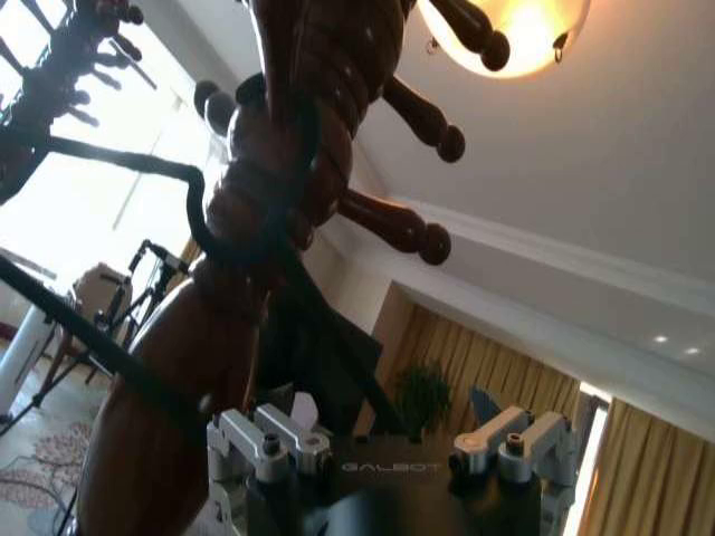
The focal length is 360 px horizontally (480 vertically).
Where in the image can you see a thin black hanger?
[196,201]

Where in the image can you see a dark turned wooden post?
(257, 278)

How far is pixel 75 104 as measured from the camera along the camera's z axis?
2.751 feet

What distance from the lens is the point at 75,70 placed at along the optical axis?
2.747ft
